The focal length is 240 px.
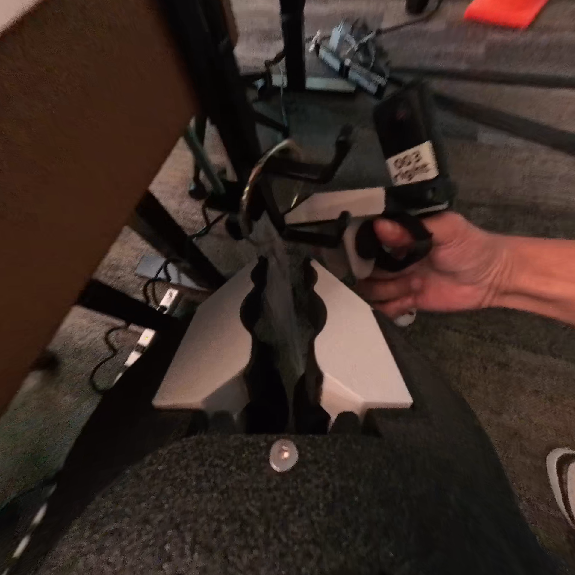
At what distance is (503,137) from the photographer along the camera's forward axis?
89.6 cm

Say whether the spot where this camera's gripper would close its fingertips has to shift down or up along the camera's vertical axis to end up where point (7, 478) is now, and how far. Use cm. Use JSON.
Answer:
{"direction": "down", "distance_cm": 52.7}

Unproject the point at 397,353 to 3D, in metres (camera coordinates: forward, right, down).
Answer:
(0.078, 0.035, 0.021)

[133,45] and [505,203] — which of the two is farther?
[505,203]

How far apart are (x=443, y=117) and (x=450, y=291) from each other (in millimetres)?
1135

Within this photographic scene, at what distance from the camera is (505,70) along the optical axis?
1.030m

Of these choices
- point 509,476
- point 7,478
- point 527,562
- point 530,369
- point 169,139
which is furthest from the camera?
point 7,478

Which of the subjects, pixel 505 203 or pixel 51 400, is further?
pixel 505 203

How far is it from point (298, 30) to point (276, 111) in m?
0.275

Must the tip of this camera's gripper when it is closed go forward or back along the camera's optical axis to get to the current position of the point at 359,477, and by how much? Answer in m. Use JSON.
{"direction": "back", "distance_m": 0.106}

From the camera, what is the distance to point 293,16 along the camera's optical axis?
2.991 ft

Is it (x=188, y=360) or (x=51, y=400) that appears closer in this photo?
(x=188, y=360)

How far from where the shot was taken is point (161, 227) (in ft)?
1.615

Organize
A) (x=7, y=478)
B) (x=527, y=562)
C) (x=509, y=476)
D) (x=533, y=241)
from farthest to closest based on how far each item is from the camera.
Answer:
1. (x=7, y=478)
2. (x=509, y=476)
3. (x=533, y=241)
4. (x=527, y=562)

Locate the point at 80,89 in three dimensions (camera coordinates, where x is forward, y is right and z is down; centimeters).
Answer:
(4.6, -3.9, -3.8)

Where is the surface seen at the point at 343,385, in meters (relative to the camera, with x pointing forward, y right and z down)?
(0.068, 0.016, 0.027)

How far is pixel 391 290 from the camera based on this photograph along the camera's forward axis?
0.202m

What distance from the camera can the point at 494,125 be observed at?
3.028 ft

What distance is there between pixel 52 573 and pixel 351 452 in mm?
52

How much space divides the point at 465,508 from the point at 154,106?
108 millimetres

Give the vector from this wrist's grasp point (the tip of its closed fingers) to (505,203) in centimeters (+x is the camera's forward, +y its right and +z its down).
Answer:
(64.1, 71.5, -26.2)

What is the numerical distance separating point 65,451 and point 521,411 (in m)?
1.177

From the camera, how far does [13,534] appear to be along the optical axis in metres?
0.598

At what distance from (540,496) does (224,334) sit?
2.717 ft

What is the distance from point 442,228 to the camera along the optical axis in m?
0.176

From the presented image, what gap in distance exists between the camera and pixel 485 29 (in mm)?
1151

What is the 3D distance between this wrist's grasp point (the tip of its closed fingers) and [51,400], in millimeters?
966
